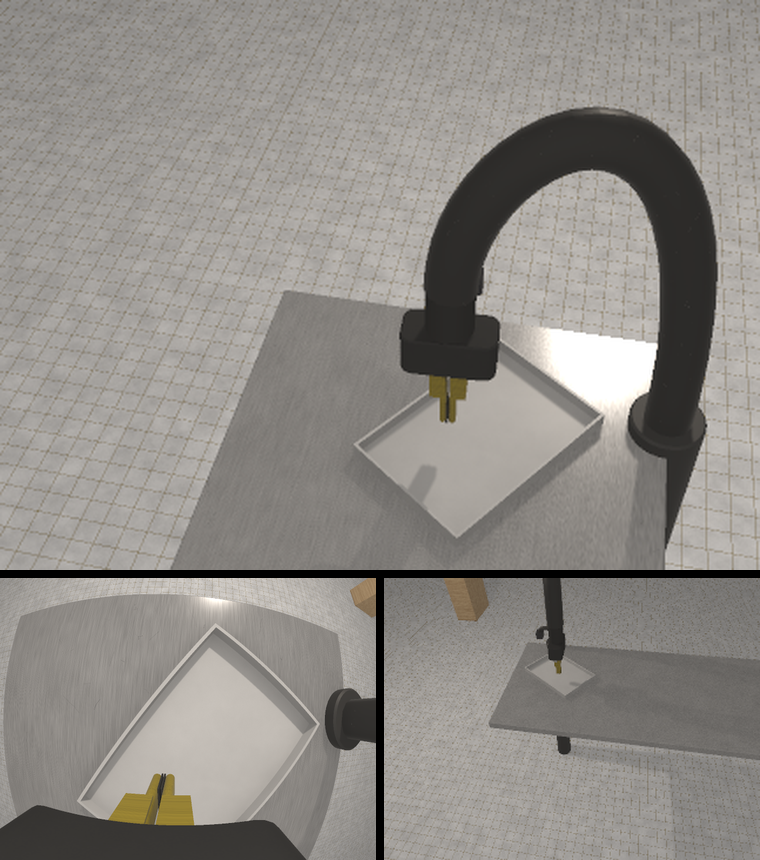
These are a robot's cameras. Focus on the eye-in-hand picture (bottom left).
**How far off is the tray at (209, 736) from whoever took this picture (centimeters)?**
19.0 centimeters

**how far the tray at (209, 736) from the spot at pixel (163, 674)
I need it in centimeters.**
8.2 centimeters

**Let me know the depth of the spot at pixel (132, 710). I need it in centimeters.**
18.8 centimeters

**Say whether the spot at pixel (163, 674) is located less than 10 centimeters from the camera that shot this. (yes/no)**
no

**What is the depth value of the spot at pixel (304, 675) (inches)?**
7.8 inches

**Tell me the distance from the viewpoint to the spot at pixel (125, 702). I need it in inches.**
7.4 inches

